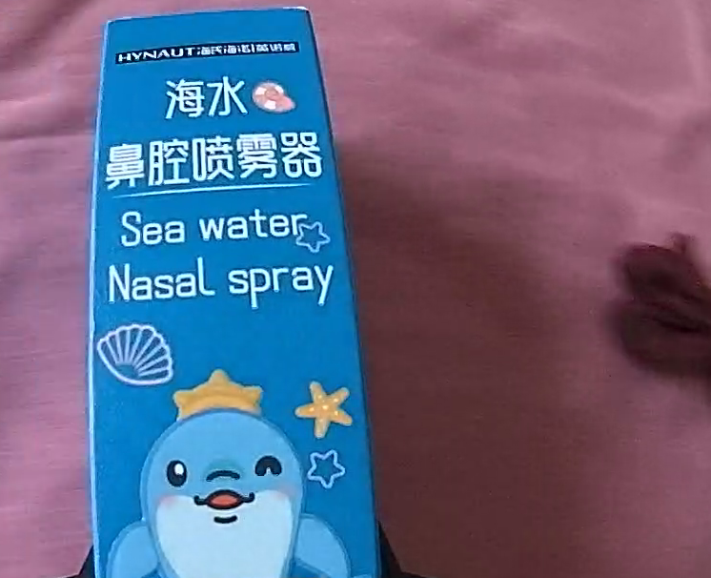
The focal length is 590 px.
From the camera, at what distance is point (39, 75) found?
0.472ft

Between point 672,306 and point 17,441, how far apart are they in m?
0.193

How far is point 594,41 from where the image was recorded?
0.779 ft

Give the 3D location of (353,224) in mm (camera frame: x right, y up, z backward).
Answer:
(0, 18, -164)

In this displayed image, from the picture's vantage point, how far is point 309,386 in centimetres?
9.0

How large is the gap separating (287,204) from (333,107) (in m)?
0.085

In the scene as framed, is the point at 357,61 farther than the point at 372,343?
Yes

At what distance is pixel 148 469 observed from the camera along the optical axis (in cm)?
8.0

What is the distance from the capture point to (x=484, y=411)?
0.533 feet

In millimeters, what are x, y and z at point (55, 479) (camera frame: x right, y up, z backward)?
(-68, -42, -116)

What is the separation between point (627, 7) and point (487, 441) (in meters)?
0.246

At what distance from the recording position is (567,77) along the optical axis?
0.220 meters

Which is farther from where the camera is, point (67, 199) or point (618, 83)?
point (618, 83)

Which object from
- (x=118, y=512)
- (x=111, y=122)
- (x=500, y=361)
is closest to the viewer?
(x=118, y=512)

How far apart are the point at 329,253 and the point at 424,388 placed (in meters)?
0.071

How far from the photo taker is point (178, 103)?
0.103 meters

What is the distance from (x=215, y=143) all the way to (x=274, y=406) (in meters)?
0.048

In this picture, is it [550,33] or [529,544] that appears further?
[550,33]

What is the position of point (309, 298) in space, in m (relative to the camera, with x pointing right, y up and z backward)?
(-0.007, -0.001, -0.095)

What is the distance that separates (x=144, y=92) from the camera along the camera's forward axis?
0.102 metres

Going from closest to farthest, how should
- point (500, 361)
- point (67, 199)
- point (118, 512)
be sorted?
point (118, 512)
point (67, 199)
point (500, 361)

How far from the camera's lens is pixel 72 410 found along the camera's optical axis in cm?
12.2

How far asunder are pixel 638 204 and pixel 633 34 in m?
0.108
